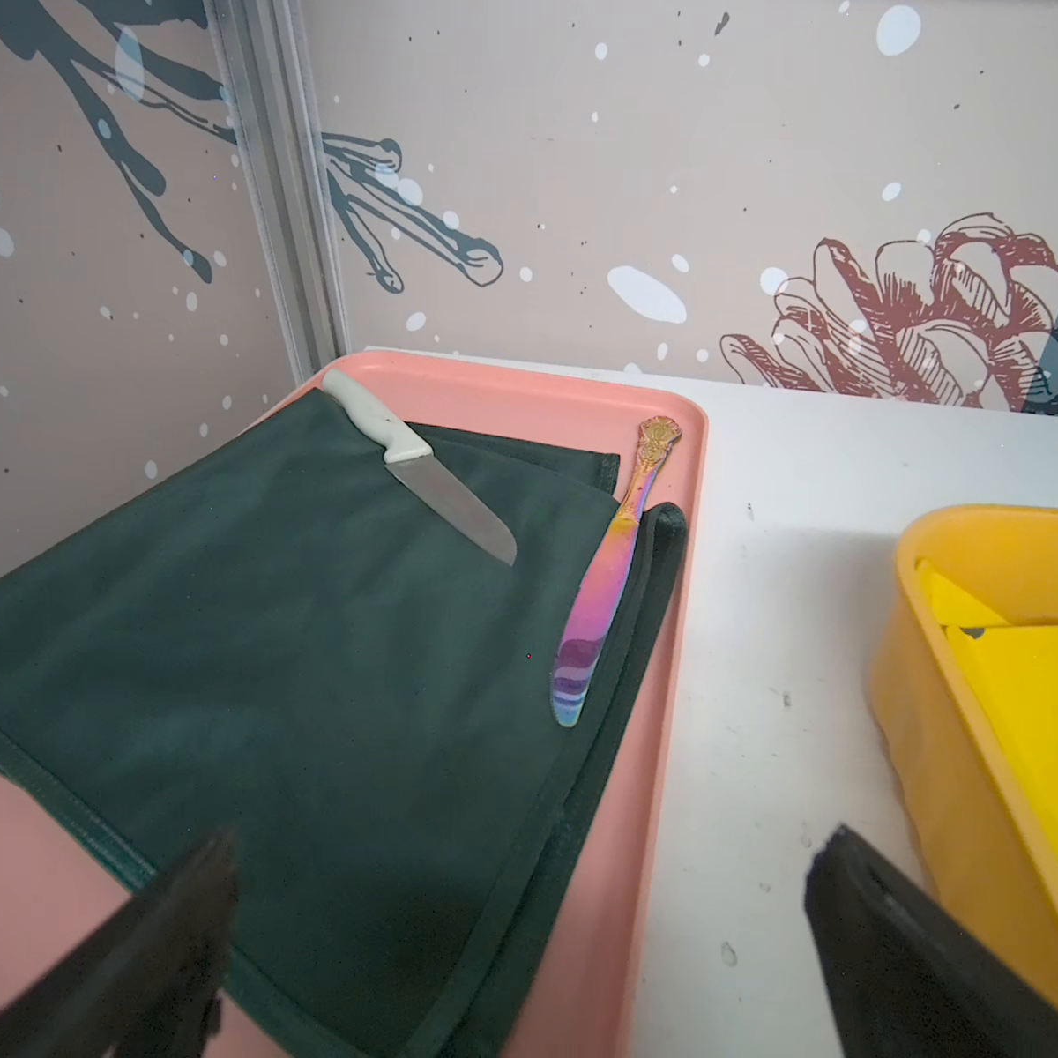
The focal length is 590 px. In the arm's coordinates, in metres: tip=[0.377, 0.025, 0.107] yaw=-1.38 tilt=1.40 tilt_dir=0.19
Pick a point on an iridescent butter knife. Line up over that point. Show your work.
Iridescent butter knife: at (594, 603)
Going straight down, the gripper lands at: (526, 1048)
Gap right in the image ~ 0.029 m
Gap up in the image ~ 0.144 m
Image right, in the arm's axes = (cos(yaw), sin(yaw)) = (cos(-1.38), sin(-1.38)) = (0.190, -0.982)
Image up, in the arm's axes = (-sin(yaw), cos(yaw)) = (0.982, 0.190)
Move = gap right * image right + gap up * image up = 0.029 * (0.190, -0.982) + 0.144 * (0.982, 0.190) = (0.147, -0.001) m
Goal = tip + move = (0.377, 0.025) + (0.147, -0.001) = (0.524, 0.024) m
Distance to move = sqrt(0.147**2 + (-0.001)**2) = 0.147 m
Already lined up (within 0.02 m)? 0.147 >= 0.02, so no
